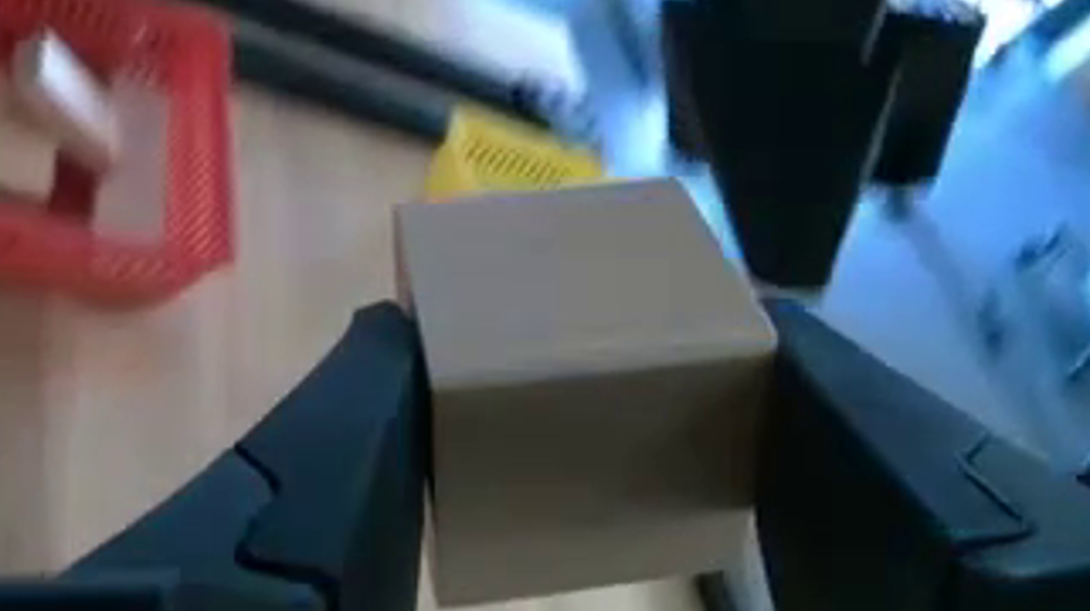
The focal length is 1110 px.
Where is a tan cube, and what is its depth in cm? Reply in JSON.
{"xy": [599, 337], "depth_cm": 9.0}
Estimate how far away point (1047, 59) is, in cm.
489.5
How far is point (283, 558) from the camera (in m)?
0.062
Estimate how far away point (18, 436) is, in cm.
41.6
